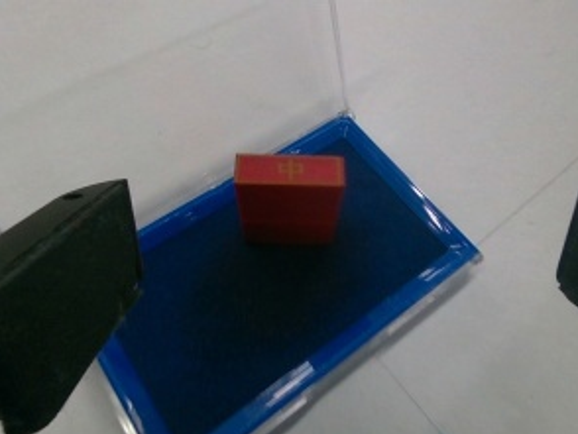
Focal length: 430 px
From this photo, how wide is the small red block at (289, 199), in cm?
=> ~3.4 cm
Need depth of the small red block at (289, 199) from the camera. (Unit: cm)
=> ~13.7 cm
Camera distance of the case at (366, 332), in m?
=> ~0.147 m
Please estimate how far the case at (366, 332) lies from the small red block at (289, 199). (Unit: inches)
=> ~2.1 in
